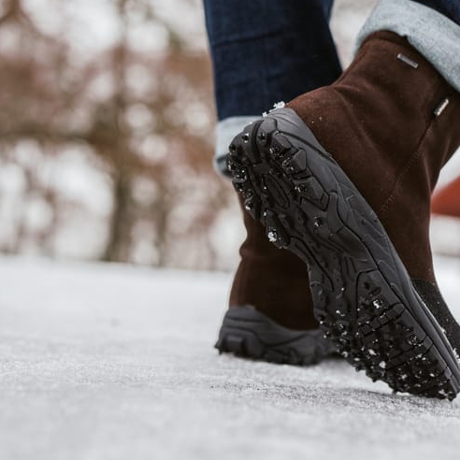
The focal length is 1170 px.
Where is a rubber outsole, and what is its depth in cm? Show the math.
Location: (343, 256)
Edge pixels: (251, 124), (438, 396)
Size in the image = √((438 − 251)² + (396 − 124)²) = 330 px
True size ≈ 25.2 cm
Depth = focal length × true size / size in the image = 1170 × 25.2 / 330 = 89.3 cm
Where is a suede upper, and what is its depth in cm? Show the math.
Location: (391, 137)
Edge pixels: (366, 38), (424, 280)
Size in the image = √((424 − 366)² + (280 − 38)²) = 249 px
True size ≈ 20.1 cm
Depth = focal length × true size / size in the image = 1170 × 20.1 / 249 = 94.4 cm
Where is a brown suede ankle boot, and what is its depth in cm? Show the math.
Location: (366, 208)
Edge pixels: (361, 46), (403, 391)
Size in the image = √((403 − 361)² + (391 − 46)²) = 348 px
True size ≈ 27.0 cm
Depth = focal length × true size / size in the image = 1170 × 27.0 / 348 = 90.8 cm
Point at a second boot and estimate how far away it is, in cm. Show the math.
Location: (270, 305)
Edge pixels: (240, 202), (287, 363)
Size in the image = √((287 − 240)² + (363 − 202)²) = 168 px
True size ≈ 15.8 cm
Depth = focal length × true size / size in the image = 1170 × 15.8 / 168 = 110.0 cm
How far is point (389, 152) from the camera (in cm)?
94.6
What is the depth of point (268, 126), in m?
0.887
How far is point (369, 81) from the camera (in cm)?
96.3
